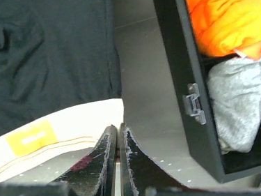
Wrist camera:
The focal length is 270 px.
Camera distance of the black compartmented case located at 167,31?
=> 9.5 inches
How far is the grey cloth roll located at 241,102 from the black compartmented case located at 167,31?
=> 3.5 inches
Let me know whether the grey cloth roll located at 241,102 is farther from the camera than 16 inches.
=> no
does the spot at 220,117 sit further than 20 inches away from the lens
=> no
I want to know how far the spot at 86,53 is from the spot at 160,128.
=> 4.1 inches
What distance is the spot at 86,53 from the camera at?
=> 9.6 inches
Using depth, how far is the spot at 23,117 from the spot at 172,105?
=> 5.7 inches
